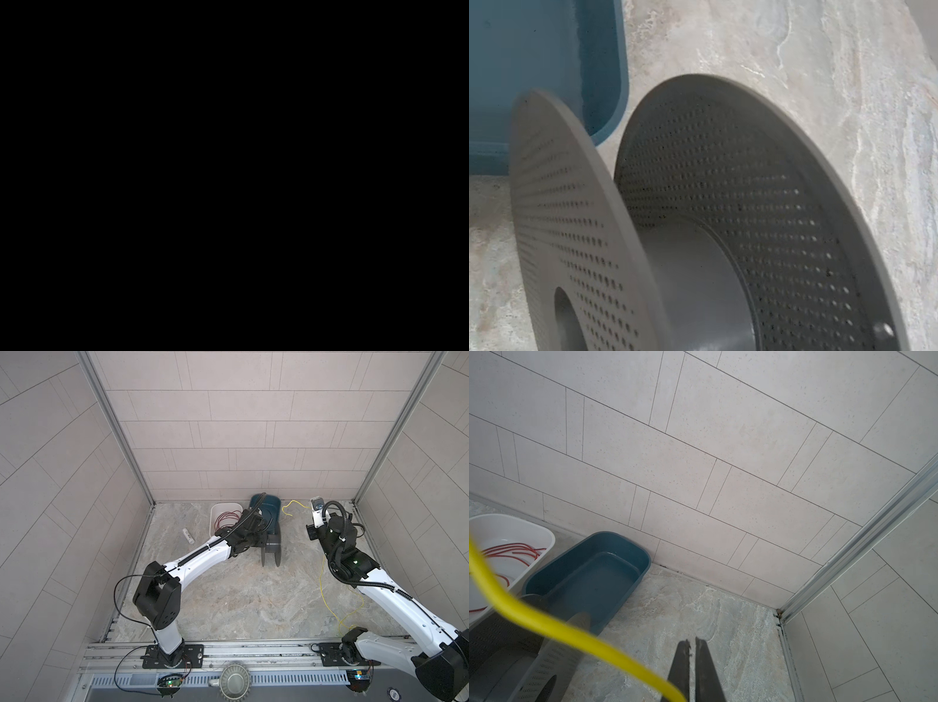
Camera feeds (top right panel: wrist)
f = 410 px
Input: I wonder if pixel x=506, y=61 is further away from the camera than the grey perforated plastic spool @ x=800, y=275. Answer in JSON.
Output: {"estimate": true}
Input: What depth would a depth sensor at the camera report for pixel x=891, y=188 (cm)? Answer in JSON.
Output: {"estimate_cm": 45.3}
Input: Is the distance from the camera to pixel x=813, y=162 smaller than the distance from the camera to pixel x=614, y=63? Answer in JSON.
Output: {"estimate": true}
Input: What's the distance between pixel x=816, y=231 and the grey perforated plastic spool @ x=800, y=275 (cm)? Answer in JSON.
Output: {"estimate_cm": 1.5}
Input: please estimate depth for pixel x=855, y=12
Measure in cm. Answer in JSON.
Output: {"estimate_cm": 52.4}
Input: From the camera, how far is pixel x=816, y=231 (cm)? Answer in JSON.
Output: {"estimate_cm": 12.3}
Input: Say whether pixel x=845, y=114 is located less than 20 centimetres from the camera that shot this. Answer in JSON.
Output: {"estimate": false}
